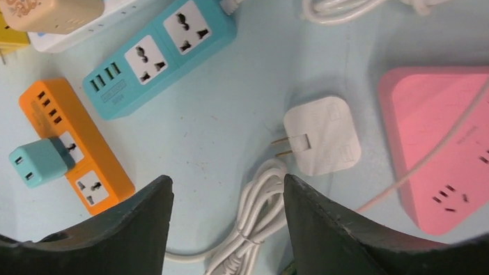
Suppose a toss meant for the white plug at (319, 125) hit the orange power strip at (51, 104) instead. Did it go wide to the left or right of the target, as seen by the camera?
left
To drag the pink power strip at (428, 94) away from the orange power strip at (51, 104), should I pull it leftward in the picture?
no
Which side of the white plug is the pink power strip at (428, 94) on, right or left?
right
